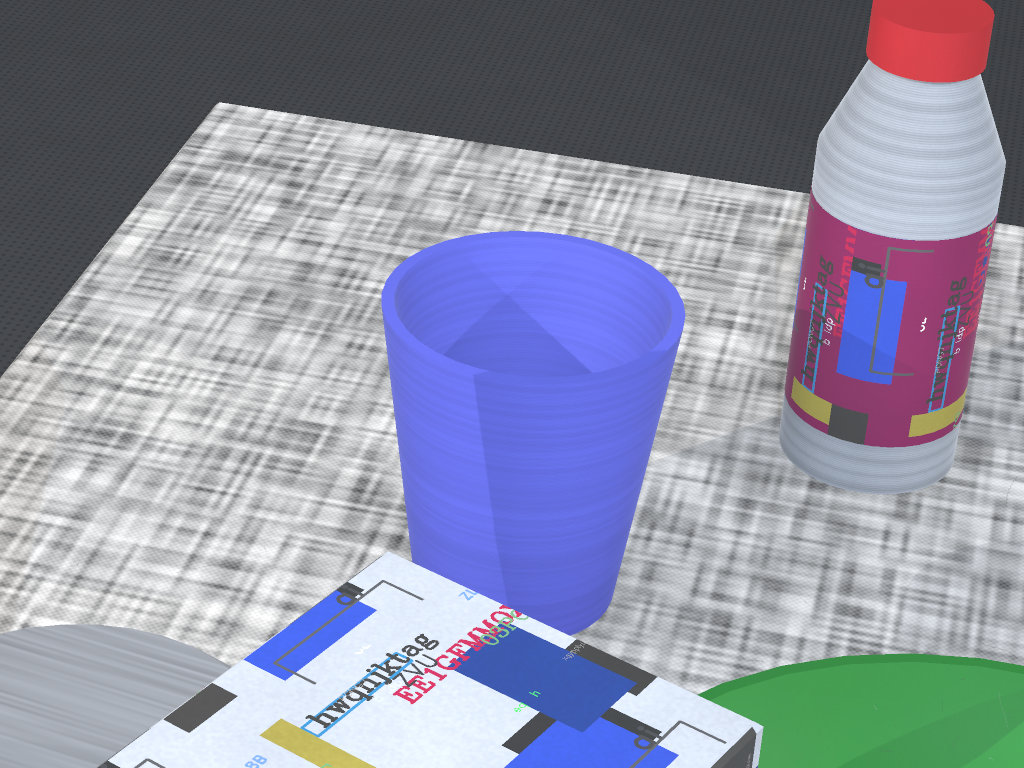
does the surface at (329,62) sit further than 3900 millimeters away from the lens no
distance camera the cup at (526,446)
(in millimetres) Its depth is about 574 millimeters.
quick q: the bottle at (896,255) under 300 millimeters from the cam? no
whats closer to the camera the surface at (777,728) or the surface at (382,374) The surface at (777,728), I think.
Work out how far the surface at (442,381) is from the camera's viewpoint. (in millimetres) The depth is 571 millimeters.
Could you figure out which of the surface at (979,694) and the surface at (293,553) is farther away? The farther one is the surface at (293,553).
